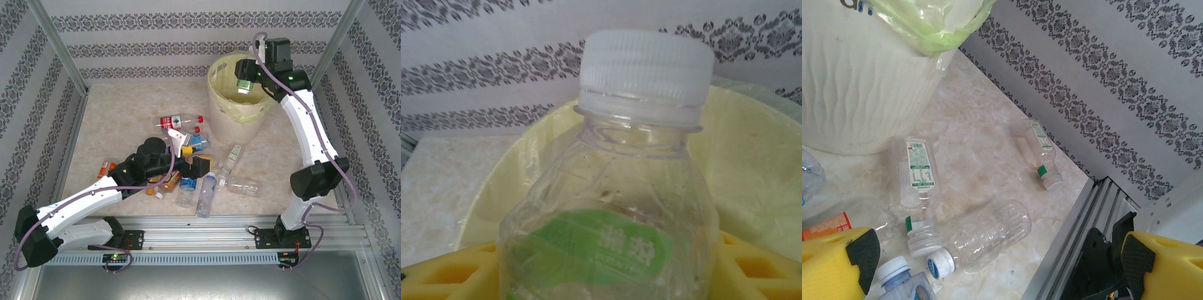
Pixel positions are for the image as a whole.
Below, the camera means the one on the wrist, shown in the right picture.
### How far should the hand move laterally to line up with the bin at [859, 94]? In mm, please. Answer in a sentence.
It's 154 millimetres left.

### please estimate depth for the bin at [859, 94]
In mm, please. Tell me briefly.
About 266 millimetres from the camera.

